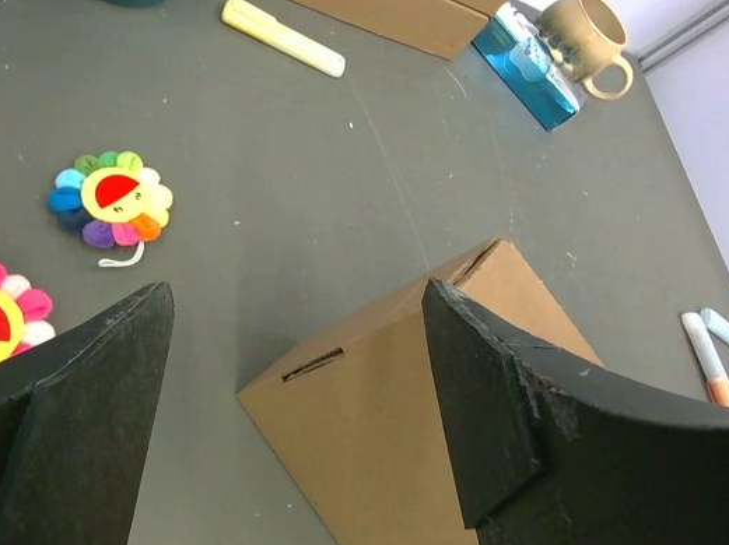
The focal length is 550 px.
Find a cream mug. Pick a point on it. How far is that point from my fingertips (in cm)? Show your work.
Where the fingertips would meet: pixel (295, 295), depth ≈ 14.9 cm
Cream mug: pixel (582, 31), depth ≈ 62.0 cm
Forward = object depth - fingertip depth = 62.0 - 14.9 = 47.1 cm
Right of the fingertips ≈ 33.1 cm
Down from the fingertips ≈ -24.1 cm
Distance = √(forward² + right² + down²) = √(47.1² + 33.1² + (-24.1)²) = 62.4 cm
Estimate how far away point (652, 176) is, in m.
0.723
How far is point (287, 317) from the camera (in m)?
0.376
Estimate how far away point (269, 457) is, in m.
0.330
